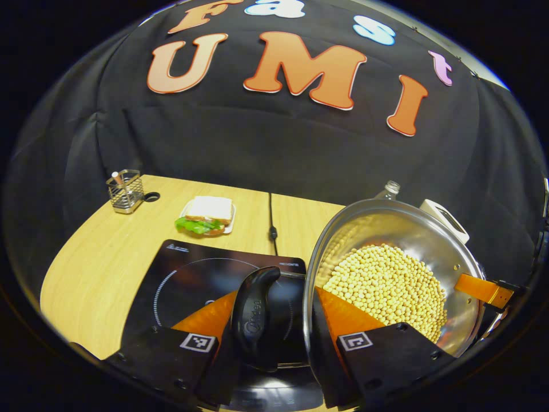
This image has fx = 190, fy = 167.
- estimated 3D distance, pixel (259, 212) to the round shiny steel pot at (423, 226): 15.8 in
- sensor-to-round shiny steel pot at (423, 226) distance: 6.9 in
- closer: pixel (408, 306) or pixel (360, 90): pixel (408, 306)
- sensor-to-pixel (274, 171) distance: 25.9 in
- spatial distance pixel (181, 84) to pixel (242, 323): 28.8 in
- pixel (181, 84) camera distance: 17.4 in
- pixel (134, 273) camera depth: 9.8 in
